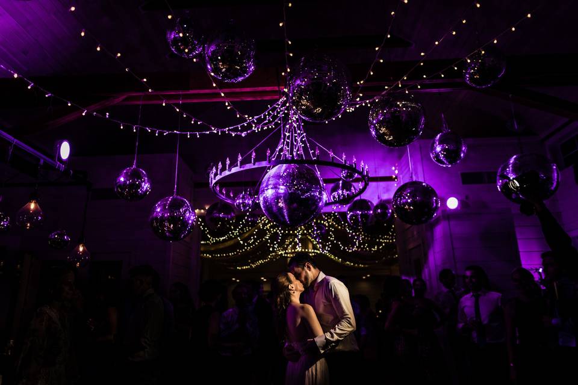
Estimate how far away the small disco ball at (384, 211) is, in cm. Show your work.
Endpoints: (383, 200), (383, 222)
True span ≈ 33.6 cm
Span in the image = 222 - 200 = 22 px
Focal length ≈ 380 px
Depth = focal length * true span / span in the image = 380 * 33.6 / 22 = 580.4 cm
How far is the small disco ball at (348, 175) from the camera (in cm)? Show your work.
Endpoints: (341, 175), (356, 175)
True span ≈ 17.8 cm
Span in the image = 356 - 341 = 15 px
Depth = focal length * true span / span in the image = 380 * 17.8 / 15 = 450.9 cm
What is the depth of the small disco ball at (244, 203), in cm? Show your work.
Endpoints: (247, 191), (247, 213)
True span ≈ 28.7 cm
Span in the image = 213 - 191 = 22 px
Depth = focal length * true span / span in the image = 380 * 28.7 / 22 = 495.7 cm
